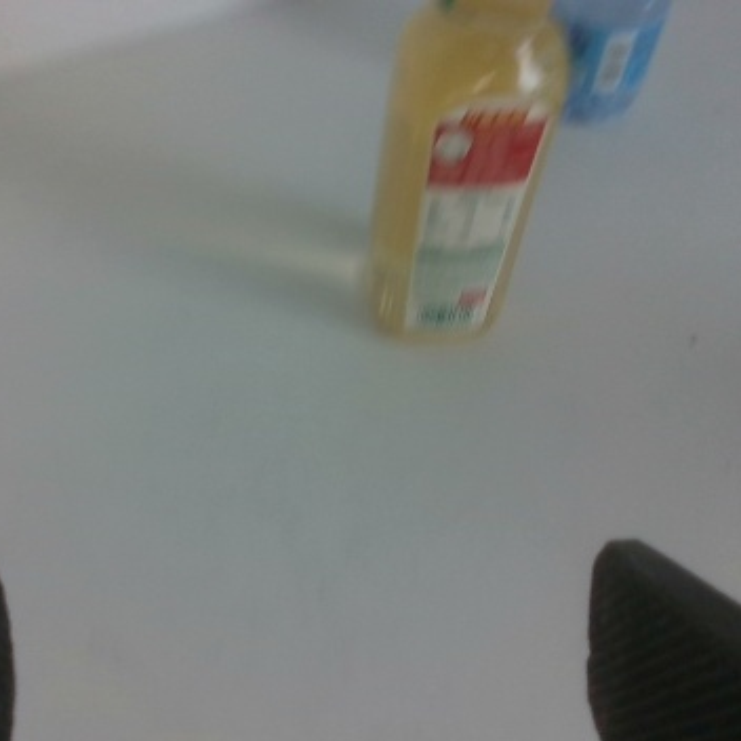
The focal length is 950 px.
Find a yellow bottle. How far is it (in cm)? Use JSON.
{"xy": [481, 70], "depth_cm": 32.8}
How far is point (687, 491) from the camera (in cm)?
38.9
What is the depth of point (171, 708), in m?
0.329
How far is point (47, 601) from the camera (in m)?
0.354
